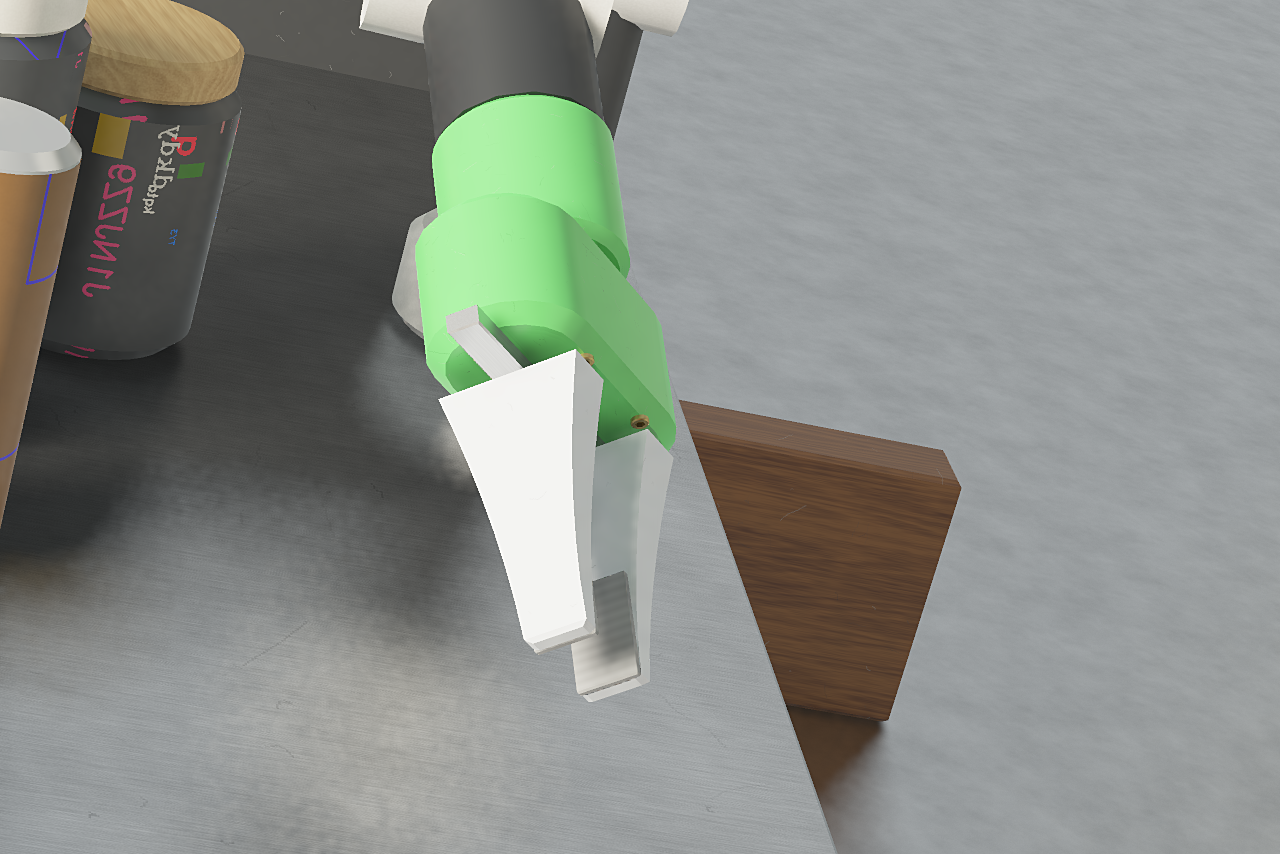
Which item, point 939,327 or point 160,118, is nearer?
point 160,118

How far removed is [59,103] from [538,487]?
0.28m

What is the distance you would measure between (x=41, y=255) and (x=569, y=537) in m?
0.22

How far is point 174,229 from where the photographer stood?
134.3cm

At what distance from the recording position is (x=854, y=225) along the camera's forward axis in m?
4.49

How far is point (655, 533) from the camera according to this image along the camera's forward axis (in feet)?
3.47

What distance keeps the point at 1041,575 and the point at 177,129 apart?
2.44 m

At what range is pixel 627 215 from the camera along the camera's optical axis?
4.32 metres

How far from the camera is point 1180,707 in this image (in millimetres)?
3498

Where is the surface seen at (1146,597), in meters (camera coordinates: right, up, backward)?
(0.465, -0.156, -3.709)

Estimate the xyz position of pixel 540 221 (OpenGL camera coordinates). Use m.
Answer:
(-0.026, 0.053, -1.042)

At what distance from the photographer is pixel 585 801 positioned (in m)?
1.15

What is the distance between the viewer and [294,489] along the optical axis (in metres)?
1.30

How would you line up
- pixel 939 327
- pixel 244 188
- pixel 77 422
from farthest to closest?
pixel 939 327 → pixel 244 188 → pixel 77 422

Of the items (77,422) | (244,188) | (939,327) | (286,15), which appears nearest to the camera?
(77,422)

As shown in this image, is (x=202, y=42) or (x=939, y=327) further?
(x=939, y=327)

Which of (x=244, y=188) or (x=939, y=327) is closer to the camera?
(x=244, y=188)

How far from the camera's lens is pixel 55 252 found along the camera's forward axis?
1.15m

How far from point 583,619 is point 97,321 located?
0.39m

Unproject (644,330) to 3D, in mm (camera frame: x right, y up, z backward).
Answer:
(1, 26, -1081)

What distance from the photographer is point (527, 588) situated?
101.0cm

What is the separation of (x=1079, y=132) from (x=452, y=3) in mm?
4010

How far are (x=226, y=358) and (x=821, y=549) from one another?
6.157ft
